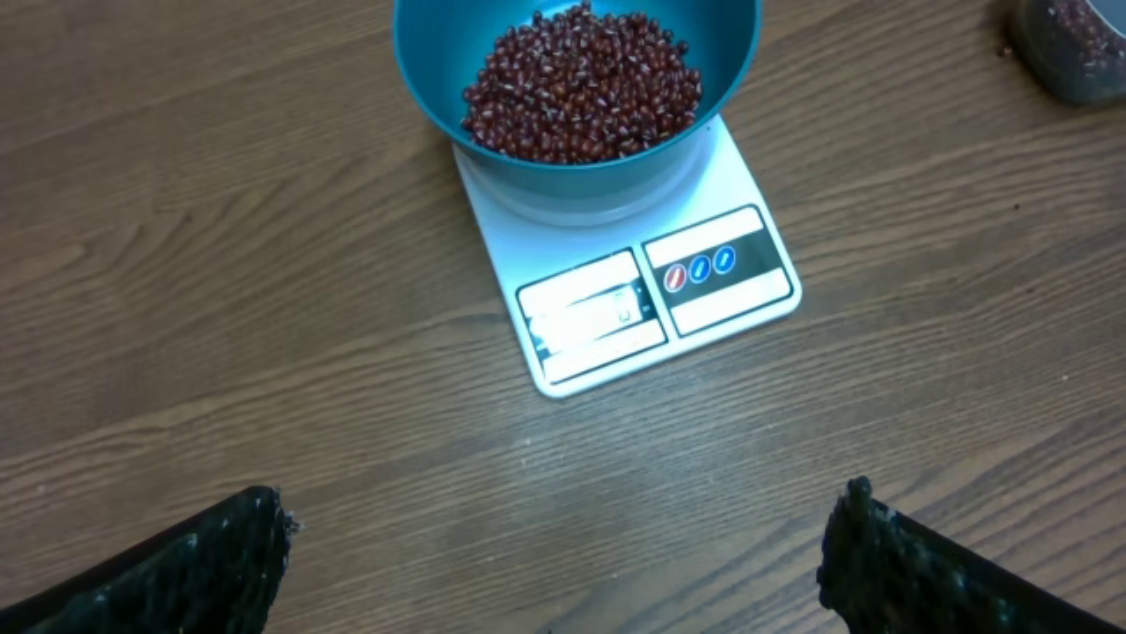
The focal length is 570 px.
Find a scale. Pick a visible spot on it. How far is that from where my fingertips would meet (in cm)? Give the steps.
Where the fingertips would meet: at (559, 521), depth ~ 9.5 cm
Scale: at (643, 302), depth ~ 30.7 cm
Ahead = object depth - fingertip depth = 30.7 - 9.5 = 21.2 cm
Right of the fingertips ~ 4.2 cm
Down from the fingertips ~ -4.3 cm
Total distance = sqrt(ahead**2 + right**2 + down**2) = sqrt(21.2**2 + 4.2**2 + (-4.3)**2) = 22.0 cm
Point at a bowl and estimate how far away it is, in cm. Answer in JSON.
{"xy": [581, 106], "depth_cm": 29.3}
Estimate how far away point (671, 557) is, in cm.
28.8
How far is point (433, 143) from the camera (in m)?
0.363
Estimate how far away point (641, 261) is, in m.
0.310
